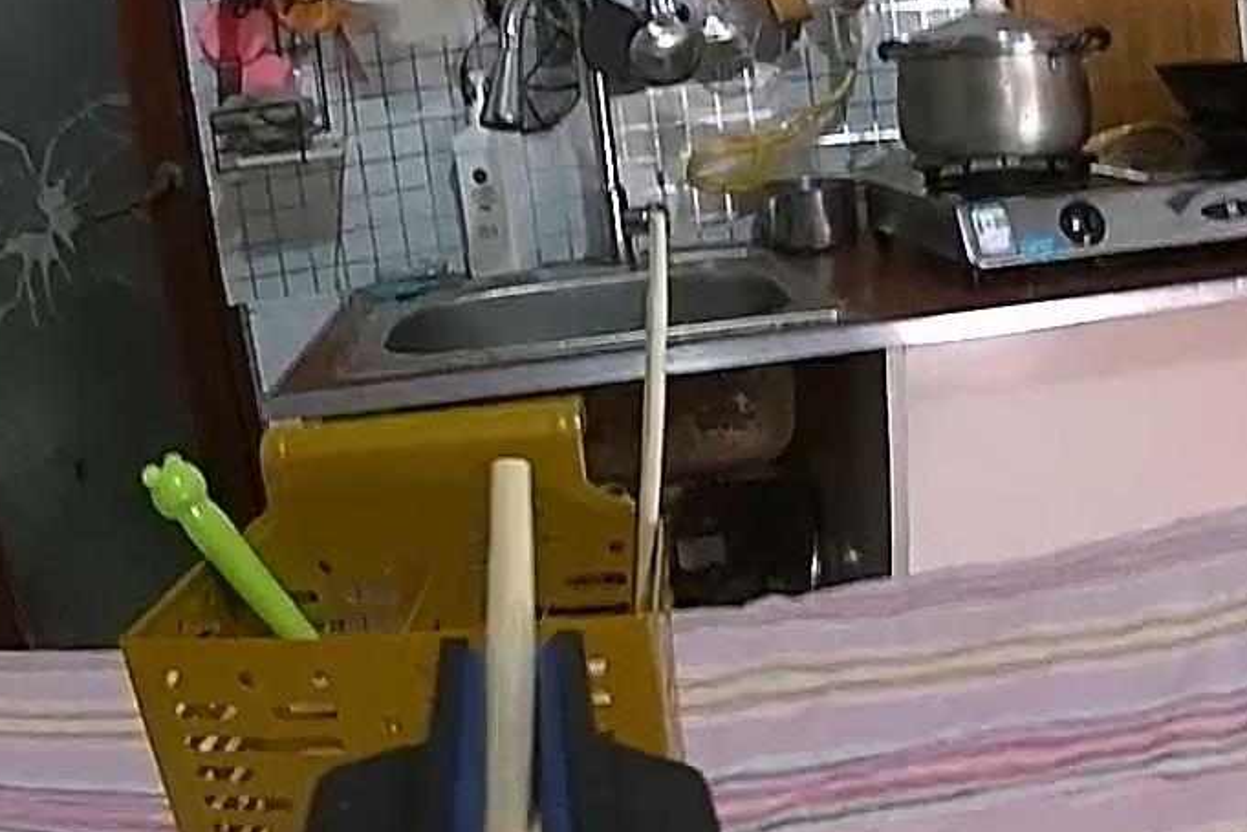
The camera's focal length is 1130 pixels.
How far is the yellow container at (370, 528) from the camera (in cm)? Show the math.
True span ~ 15.9 cm
Edges: (133, 682), (631, 545)
Span in pixels = sqrt((631 - 133)**2 + (682 - 545)**2) = 517 px
Depth = focal length * true span / span in pixels = 1130 * 15.9 / 517 = 34.8 cm
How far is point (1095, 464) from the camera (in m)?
1.141
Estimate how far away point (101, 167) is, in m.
1.642
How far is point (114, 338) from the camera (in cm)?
171.0
